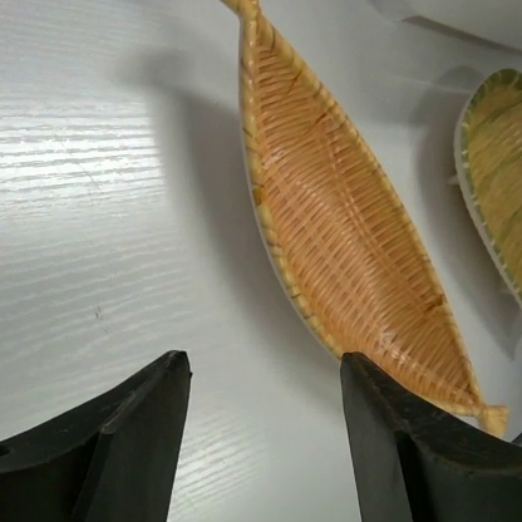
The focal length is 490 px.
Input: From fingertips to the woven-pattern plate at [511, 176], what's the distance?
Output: Roughly 0.377 metres
